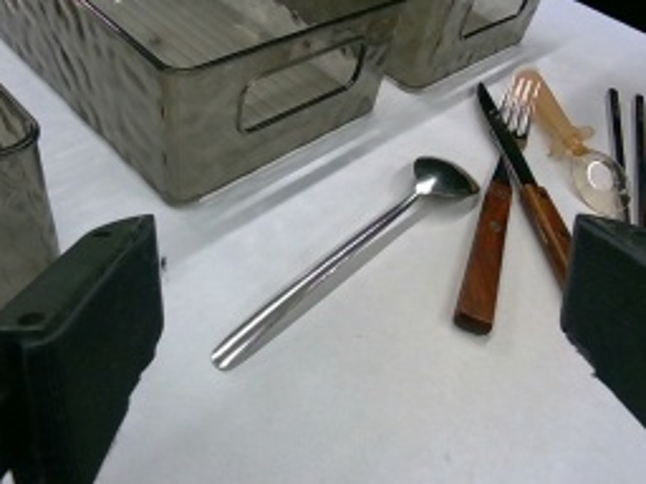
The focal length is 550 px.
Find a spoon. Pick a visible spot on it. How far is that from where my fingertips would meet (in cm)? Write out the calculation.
Where the fingertips would meet: pixel (367, 243), depth ≈ 11.4 cm
Spoon: pixel (601, 177), depth ≈ 33.4 cm
Forward = object depth − fingertip depth = 33.4 − 11.4 = 22.0 cm
Right of the fingertips ≈ 16.3 cm
Down from the fingertips ≈ -2.5 cm
Straight-line distance = √(forward² + right² + down²) = √(22.0² + 16.3² + (-2.5)²) = 27.5 cm
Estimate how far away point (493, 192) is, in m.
0.29
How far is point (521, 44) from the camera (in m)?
0.44
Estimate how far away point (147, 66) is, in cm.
21.5
